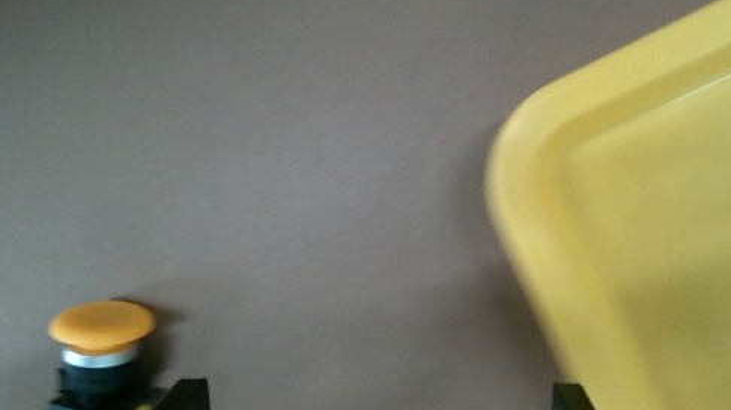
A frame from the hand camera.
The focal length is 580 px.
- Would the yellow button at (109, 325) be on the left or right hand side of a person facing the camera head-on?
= right
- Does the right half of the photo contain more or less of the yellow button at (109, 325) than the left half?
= less
